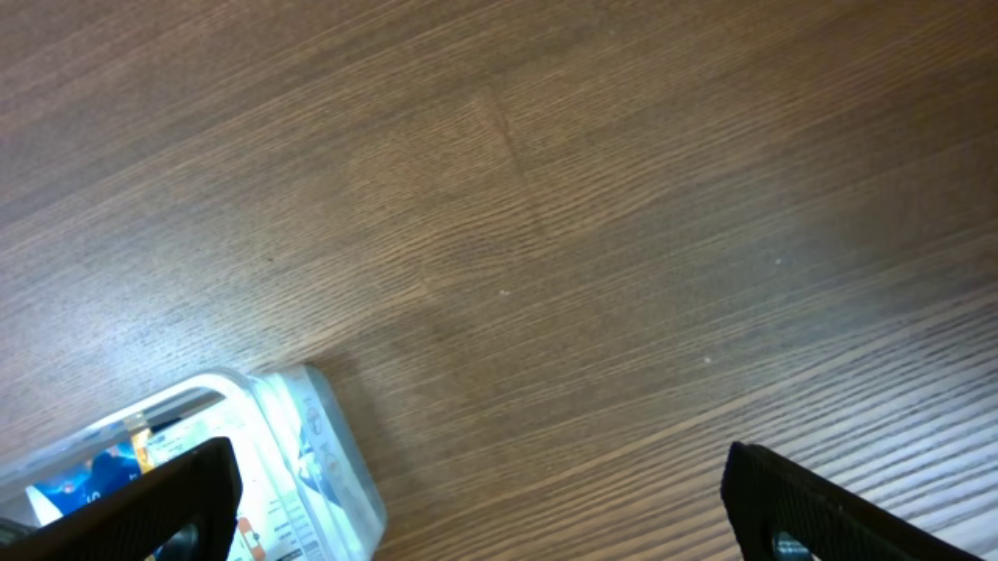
Q1. Where does the container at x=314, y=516 sit, left or right, with respect to the gripper?
A1. Left.

Q2. Estimate how much forward motion is left before the fingertips come level with the container. Answer in mm.
A2. Approximately 106 mm.

